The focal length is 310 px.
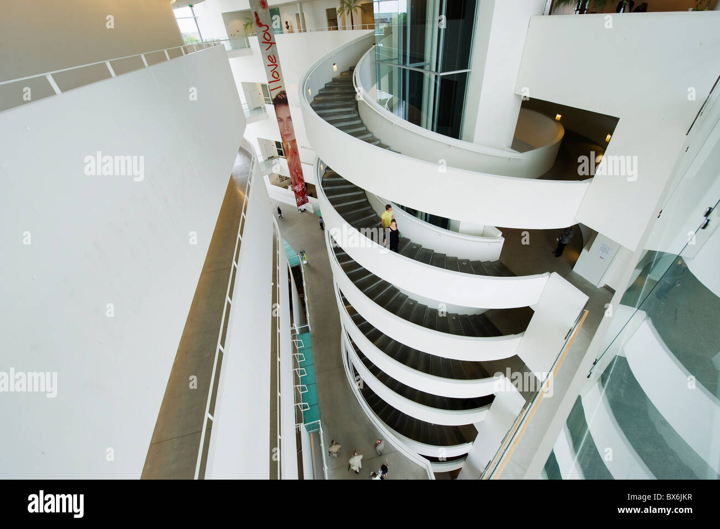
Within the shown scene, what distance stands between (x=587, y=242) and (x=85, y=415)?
32.7 feet

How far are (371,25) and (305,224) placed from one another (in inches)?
481

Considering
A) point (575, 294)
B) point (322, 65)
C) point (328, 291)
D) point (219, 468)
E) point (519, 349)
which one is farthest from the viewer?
point (328, 291)

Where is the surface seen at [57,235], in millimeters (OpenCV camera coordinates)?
(-2492, -239, 2574)

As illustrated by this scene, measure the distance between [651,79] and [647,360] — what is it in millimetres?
3783

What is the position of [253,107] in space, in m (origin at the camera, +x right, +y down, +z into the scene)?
(-7.51, -11.08, 22.14)

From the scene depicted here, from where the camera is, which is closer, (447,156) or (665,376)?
(665,376)

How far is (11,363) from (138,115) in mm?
3431

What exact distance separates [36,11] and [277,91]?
14.3 metres

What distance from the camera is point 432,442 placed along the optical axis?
12492 mm

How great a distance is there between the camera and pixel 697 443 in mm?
2119

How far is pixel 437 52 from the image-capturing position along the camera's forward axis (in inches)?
256

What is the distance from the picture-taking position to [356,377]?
554 inches

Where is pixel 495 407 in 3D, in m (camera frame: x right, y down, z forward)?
(3.99, 4.18, 9.17)

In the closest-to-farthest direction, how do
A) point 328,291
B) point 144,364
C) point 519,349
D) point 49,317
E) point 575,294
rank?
point 49,317 → point 144,364 → point 575,294 → point 519,349 → point 328,291

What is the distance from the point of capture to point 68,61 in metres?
5.41

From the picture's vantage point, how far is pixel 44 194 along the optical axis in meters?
2.49

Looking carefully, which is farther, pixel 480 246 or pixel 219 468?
pixel 480 246

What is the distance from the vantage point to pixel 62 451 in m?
2.39

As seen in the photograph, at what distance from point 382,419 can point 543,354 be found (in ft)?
27.1

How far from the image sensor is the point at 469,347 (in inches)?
293

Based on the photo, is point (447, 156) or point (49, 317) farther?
point (447, 156)

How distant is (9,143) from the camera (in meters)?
2.24
